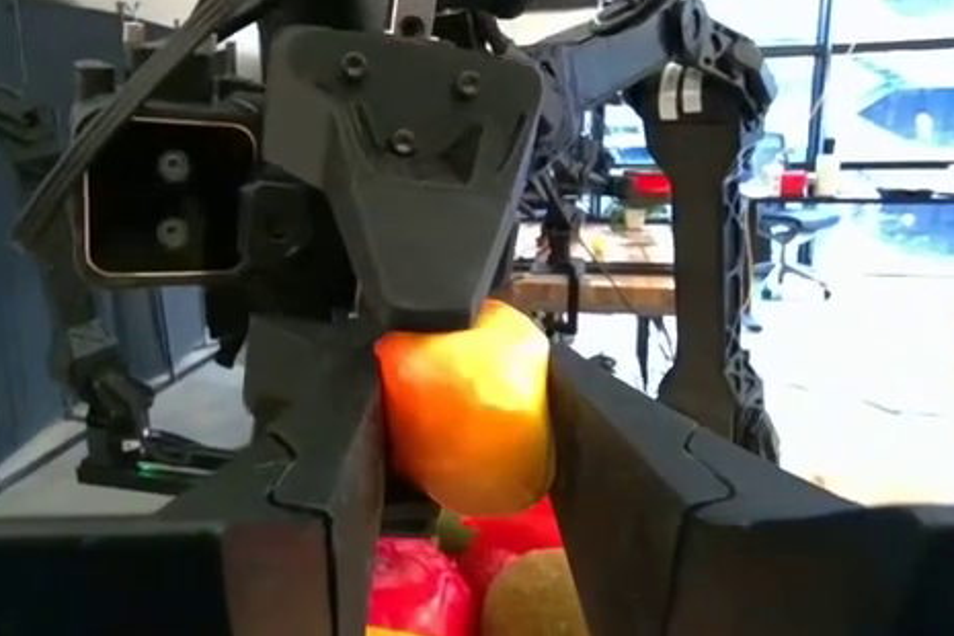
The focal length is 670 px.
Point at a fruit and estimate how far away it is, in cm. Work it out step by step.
Pixel: (462, 376)
Endpoints: (460, 331), (486, 514)
Apparent size = √((486 − 460)² + (514 − 331)²) = 185 px
True size ≈ 2.6 cm
Depth = focal length × true size ÷ apparent size = 670 × 2.6 ÷ 185 = 9.4 cm
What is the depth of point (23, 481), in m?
2.450
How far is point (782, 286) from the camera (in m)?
4.358
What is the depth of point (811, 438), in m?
2.599
